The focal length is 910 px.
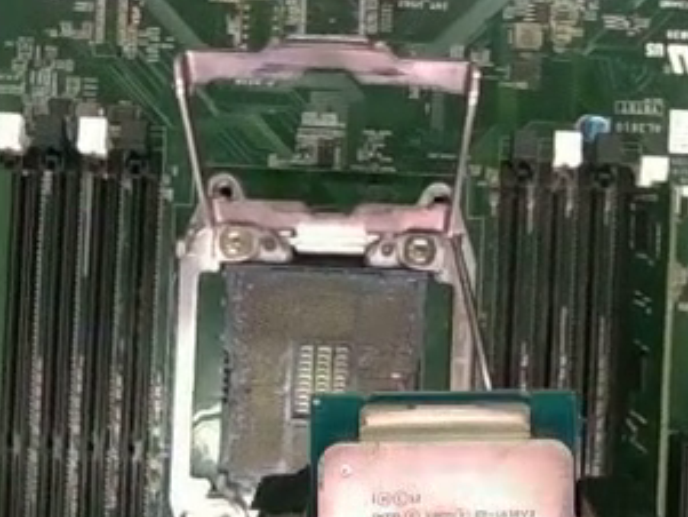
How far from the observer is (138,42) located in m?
0.234

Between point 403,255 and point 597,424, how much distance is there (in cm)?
6.7

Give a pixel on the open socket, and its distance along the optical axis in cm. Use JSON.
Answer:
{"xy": [316, 339], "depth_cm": 23.6}

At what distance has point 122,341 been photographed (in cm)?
23.9

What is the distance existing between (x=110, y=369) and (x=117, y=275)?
0.079ft

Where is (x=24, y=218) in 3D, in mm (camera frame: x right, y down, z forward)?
(-81, -11, 235)

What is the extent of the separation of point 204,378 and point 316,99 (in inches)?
3.04

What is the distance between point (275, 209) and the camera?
22.2cm

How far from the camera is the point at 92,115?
0.236m

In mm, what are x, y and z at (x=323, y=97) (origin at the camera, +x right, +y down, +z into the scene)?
(-5, -42, 234)

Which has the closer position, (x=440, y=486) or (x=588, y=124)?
(x=440, y=486)

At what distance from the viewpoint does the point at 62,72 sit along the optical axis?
0.771ft

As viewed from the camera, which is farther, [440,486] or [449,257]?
[449,257]

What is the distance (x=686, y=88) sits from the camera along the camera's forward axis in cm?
23.1

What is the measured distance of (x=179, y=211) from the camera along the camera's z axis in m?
0.237

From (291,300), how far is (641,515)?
121 millimetres

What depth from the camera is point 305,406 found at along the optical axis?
0.236m
